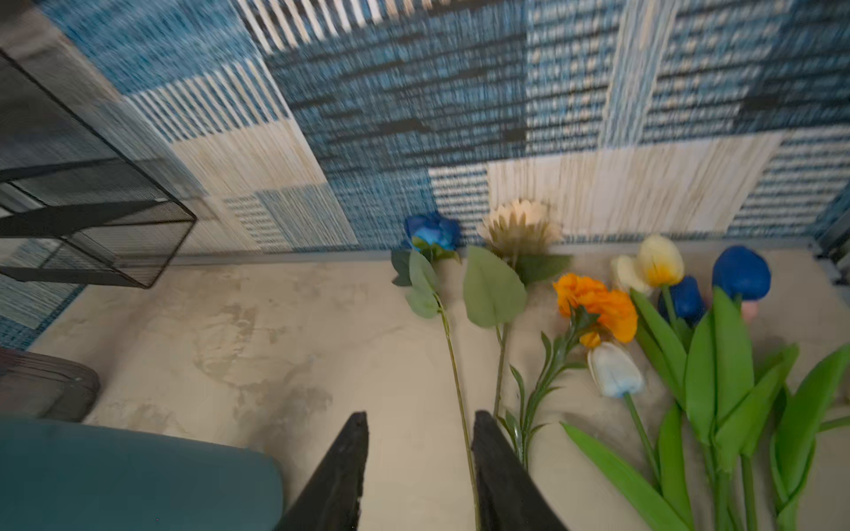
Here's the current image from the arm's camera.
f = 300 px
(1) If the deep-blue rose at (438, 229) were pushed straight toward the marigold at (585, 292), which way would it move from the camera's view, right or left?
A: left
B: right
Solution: B
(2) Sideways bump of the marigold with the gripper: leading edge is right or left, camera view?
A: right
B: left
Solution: A
